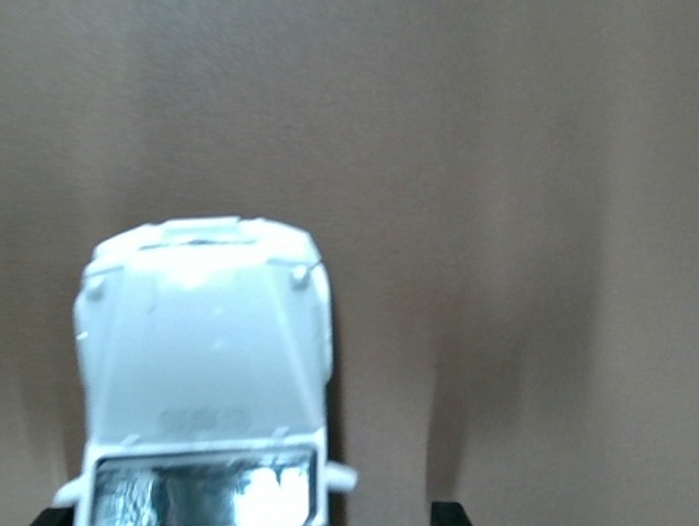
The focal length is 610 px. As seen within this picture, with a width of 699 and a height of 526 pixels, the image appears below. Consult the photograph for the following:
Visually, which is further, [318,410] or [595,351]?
[595,351]

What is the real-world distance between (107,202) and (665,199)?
0.131 meters

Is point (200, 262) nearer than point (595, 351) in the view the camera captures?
Yes

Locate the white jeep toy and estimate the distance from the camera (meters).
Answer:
[205,379], 0.124 meters

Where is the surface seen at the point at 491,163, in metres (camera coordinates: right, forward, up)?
(0.033, 0.145, 0.023)

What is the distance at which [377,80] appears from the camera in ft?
0.456

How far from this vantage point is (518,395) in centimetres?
15.4

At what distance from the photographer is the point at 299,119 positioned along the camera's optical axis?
0.138m

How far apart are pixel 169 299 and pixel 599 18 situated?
4.47 inches

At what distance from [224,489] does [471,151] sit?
3.65 inches

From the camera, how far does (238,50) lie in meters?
0.135

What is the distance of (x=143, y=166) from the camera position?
0.446 feet

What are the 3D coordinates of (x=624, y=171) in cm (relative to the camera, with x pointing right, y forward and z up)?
(6.4, 14.8, 2.1)

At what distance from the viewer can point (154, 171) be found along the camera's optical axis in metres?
0.136

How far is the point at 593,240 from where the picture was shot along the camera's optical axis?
0.492 feet

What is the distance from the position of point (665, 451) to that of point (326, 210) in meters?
0.107

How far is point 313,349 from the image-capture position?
0.428 ft
